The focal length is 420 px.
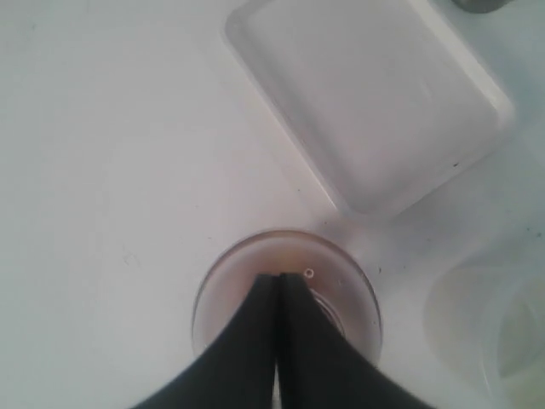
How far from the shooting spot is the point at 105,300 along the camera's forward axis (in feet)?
1.226

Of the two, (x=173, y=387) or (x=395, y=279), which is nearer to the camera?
(x=173, y=387)

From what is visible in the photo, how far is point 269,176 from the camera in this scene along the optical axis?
376 mm

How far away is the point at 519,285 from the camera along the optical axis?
1.110 feet

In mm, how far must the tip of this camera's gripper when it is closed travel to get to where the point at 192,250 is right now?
266

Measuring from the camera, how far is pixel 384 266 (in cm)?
35.1

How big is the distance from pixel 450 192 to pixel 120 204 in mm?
294

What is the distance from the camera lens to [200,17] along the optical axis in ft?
1.360

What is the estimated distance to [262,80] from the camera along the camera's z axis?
1.278 ft

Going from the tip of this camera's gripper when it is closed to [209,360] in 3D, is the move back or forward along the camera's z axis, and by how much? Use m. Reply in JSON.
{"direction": "back", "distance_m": 0.046}

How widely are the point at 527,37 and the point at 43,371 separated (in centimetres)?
51.5

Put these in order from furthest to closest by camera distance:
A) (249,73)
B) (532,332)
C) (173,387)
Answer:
(249,73)
(532,332)
(173,387)

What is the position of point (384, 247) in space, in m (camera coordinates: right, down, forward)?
(0.096, 0.052, 0.354)

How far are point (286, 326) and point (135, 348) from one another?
31.7cm

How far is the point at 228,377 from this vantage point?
0.222ft

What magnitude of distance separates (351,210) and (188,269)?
0.498 ft

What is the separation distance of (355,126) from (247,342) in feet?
1.036

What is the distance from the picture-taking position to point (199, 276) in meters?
0.369

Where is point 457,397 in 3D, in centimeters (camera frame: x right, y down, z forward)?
(14.5, 16.4, 32.9)

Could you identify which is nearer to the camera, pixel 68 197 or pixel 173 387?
pixel 173 387

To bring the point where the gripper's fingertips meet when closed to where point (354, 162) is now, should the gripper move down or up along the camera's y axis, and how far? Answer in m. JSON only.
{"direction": "up", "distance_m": 0.052}

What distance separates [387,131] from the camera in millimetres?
371

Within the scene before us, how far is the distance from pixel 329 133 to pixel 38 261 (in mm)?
289

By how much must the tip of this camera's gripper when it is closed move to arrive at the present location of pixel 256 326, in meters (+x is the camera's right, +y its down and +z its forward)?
(-0.005, -0.003, -0.034)

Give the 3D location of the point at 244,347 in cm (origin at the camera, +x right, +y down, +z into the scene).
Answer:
(-0.5, 3.0, 7.8)

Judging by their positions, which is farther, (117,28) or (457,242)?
(117,28)

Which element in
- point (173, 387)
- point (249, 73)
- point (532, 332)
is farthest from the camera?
point (249, 73)
